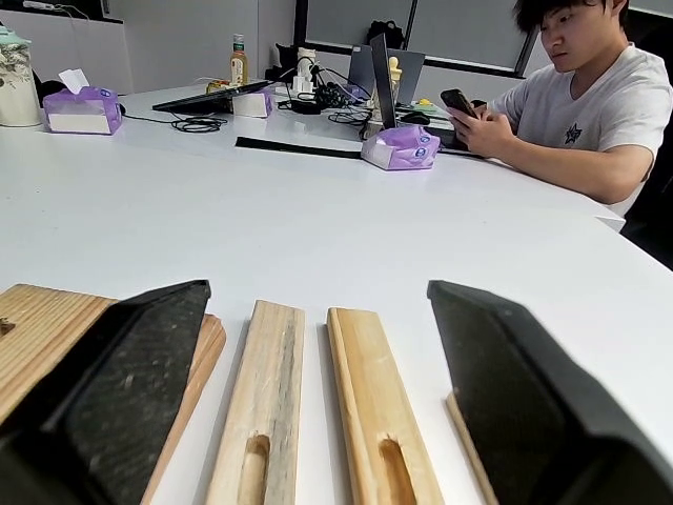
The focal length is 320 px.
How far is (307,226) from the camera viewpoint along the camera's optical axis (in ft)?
1.20

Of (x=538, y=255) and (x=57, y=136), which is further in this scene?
(x=57, y=136)

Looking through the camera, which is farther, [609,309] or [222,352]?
[609,309]

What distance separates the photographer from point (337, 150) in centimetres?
66.2

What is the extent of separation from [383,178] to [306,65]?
0.95 m

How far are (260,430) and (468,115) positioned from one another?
81.1 centimetres

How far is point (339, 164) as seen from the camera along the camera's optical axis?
58.1cm

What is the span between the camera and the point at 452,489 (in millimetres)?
151

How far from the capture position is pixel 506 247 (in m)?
0.37

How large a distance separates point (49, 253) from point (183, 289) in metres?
0.27

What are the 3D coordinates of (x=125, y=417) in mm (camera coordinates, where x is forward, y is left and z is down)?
(63, 40, 29)

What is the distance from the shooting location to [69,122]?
0.53 meters

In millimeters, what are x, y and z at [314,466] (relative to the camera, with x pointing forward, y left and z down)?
(153, 7, 93)

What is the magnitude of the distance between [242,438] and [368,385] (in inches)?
2.66

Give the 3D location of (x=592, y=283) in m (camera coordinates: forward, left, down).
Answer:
(0.327, -0.270, 0.013)

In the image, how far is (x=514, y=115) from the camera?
941mm

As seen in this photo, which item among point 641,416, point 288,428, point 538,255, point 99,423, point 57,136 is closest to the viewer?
point 99,423

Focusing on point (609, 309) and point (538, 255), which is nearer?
point (609, 309)

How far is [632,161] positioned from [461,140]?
339 mm

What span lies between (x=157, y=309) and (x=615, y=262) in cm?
48.0

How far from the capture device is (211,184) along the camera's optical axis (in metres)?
0.43

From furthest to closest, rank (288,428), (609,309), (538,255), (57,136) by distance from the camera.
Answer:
(57,136)
(538,255)
(609,309)
(288,428)

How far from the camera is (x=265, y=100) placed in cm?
83.5
